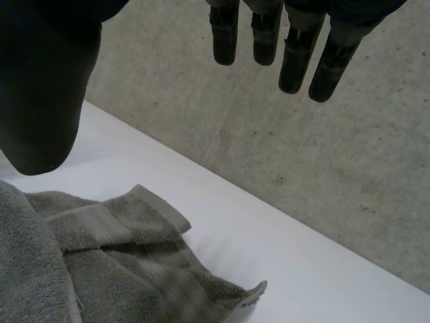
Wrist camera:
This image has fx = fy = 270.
Prompt: camera to the towel at <81, 268> distance pls
[centimetres] Format: JSON
Response: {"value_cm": 27.1}

Prompt: What is the distance between the camera and the spot at pixel <135, 200>? [centimetres] Format: JSON
Response: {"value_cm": 37.0}

Prompt: What is the depth value of the spot at pixel <363, 153>? [centimetres] Format: JSON
Response: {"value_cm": 59.4}

